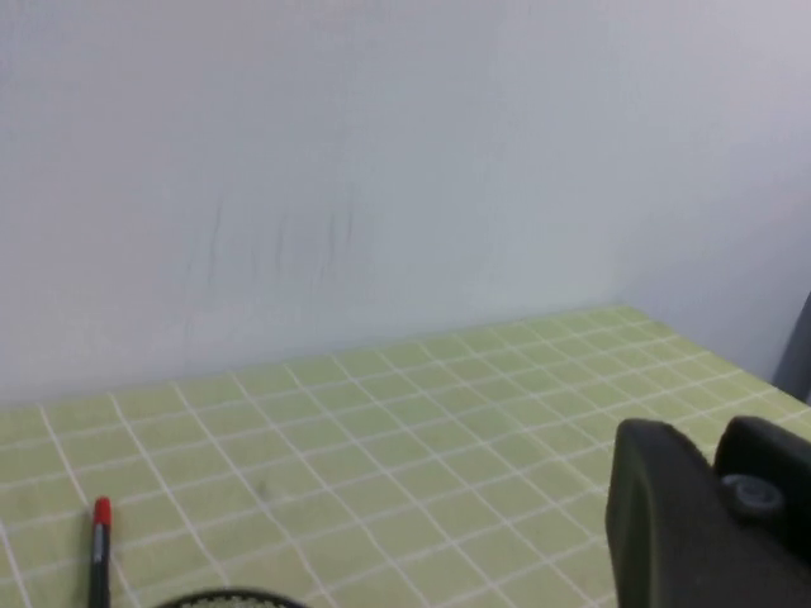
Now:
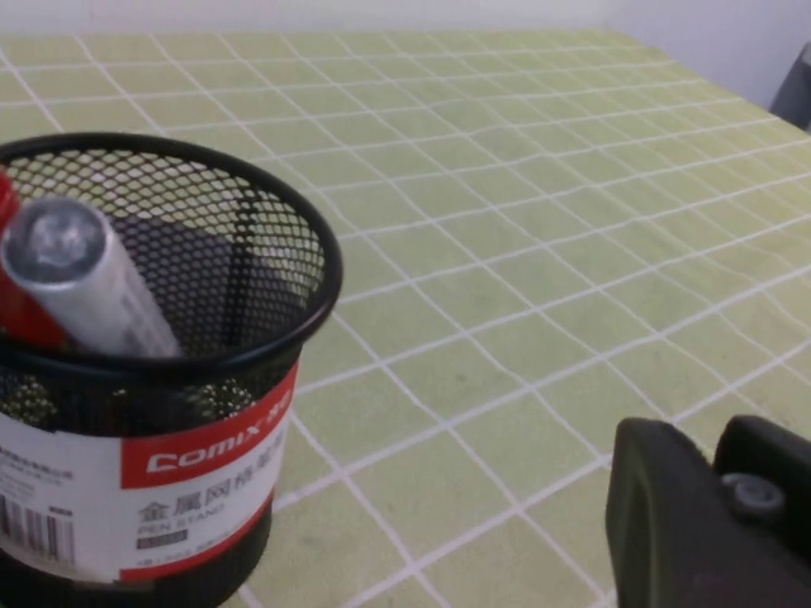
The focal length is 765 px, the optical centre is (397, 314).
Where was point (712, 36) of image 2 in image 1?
[719, 292]
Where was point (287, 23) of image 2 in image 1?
[340, 345]
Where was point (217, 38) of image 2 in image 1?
[284, 369]
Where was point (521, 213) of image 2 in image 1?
[534, 531]
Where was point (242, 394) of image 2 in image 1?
out of view
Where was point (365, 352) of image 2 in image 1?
out of view
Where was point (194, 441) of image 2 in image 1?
out of view
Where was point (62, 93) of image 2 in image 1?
[165, 447]
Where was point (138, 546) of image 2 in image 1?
out of view
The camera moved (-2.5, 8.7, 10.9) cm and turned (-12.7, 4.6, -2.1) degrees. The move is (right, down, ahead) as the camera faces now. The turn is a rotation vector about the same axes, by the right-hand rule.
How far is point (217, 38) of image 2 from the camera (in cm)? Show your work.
In image 1: (284, 369)
Lens distortion: small
Without the rotation = (284, 369) rotated by (12.7, -4.6, 2.1) degrees = (220, 192)
Disparity in y = 192 - 38 = 154 px
Pixels from centre = 192 - 314 = -122 px
Depth = (focal length * move down - pixels from centre * move ahead) / disparity = (765 * 8.7 - (-122) * 10.9) / 154 = (6655.5 - (-1329.8)) / 154 = 7985.3 / 154 = 51.9 cm
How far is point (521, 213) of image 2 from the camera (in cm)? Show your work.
In image 1: (534, 531)
Lens distortion: small
Without the rotation = (534, 531) rotated by (12.7, -4.6, 2.1) degrees = (463, 358)
Disparity in y = 358 - 213 = 145 px
Pixels from centre = 358 - 314 = 44 px
Depth = (focal length * move down - pixels from centre * move ahead) / disparity = (765 * 8.7 - 44 * 10.9) / 145 = (6655.5 - 479.6) / 145 = 6175.9 / 145 = 42.6 cm
